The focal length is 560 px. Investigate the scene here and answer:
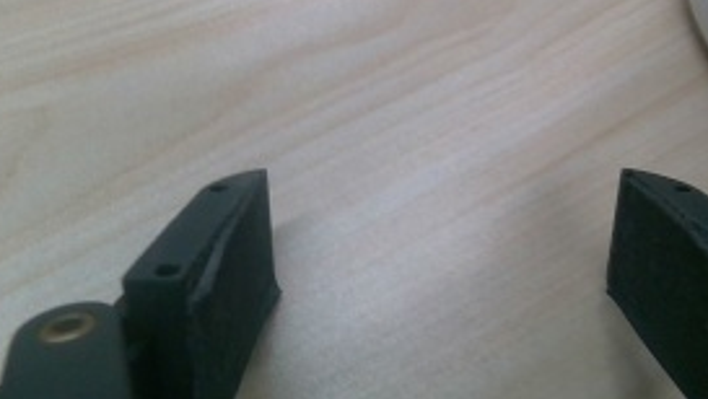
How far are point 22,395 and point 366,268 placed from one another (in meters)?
0.077

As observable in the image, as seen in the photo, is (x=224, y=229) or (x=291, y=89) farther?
(x=291, y=89)

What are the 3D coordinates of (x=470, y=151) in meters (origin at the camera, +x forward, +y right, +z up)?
(0.137, 0.029, 0.012)

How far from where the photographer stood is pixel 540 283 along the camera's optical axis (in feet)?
0.409

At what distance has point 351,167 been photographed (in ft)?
0.440

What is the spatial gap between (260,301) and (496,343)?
53mm

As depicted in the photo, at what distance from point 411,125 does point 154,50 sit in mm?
68

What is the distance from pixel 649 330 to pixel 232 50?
114 millimetres

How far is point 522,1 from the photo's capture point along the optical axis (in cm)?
15.4

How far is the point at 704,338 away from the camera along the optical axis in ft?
0.242

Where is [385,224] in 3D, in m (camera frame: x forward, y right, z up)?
(0.129, 0.007, -0.005)

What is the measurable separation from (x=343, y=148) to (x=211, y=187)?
49 millimetres

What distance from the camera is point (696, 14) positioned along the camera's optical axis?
15.7 centimetres

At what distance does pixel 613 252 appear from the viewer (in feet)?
0.327

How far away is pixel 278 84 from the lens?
142mm

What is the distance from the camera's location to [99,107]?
5.45 inches

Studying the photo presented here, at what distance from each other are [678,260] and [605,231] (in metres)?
0.052

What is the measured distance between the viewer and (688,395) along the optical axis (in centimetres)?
7.7

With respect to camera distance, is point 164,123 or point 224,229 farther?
point 164,123

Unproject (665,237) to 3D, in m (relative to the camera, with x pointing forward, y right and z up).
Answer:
(0.082, 0.047, -0.006)

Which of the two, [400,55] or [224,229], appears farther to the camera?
[400,55]
